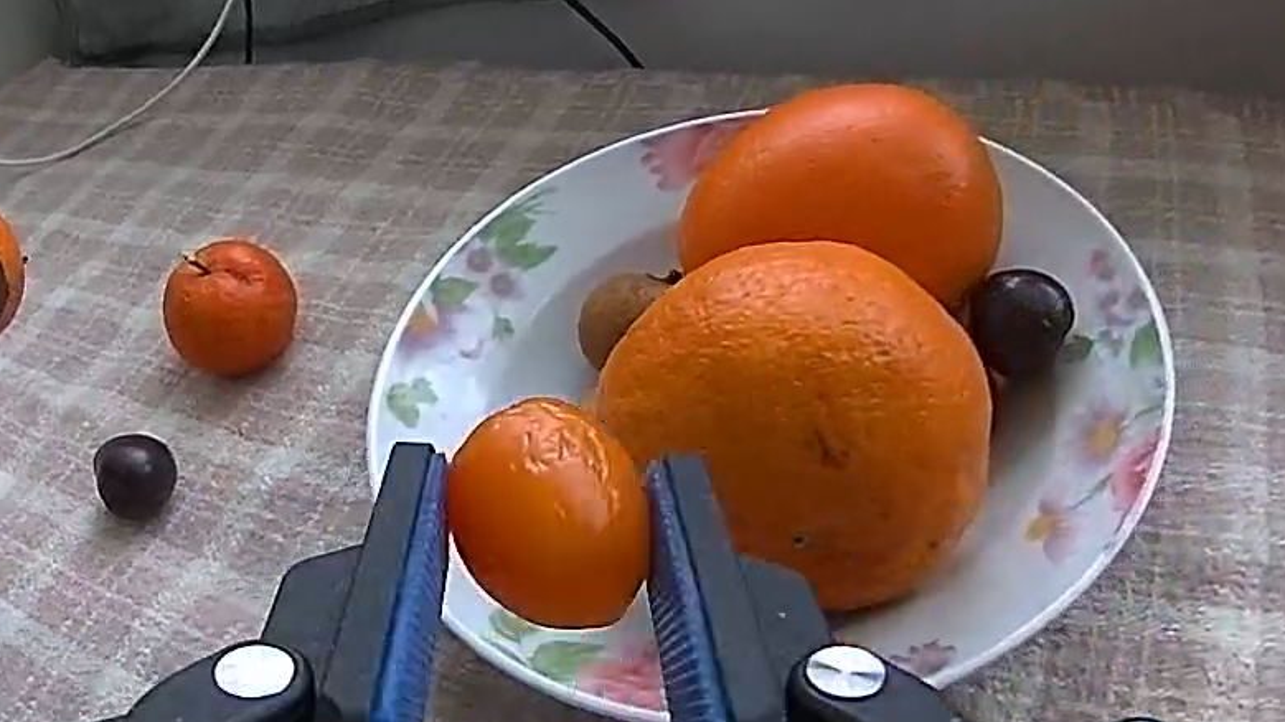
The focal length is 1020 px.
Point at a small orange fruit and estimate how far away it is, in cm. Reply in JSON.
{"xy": [541, 487], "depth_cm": 11.3}
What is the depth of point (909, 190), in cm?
20.1
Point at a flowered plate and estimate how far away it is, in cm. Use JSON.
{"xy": [487, 330], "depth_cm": 25.4}
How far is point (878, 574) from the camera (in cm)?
16.1
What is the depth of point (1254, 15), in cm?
28.4
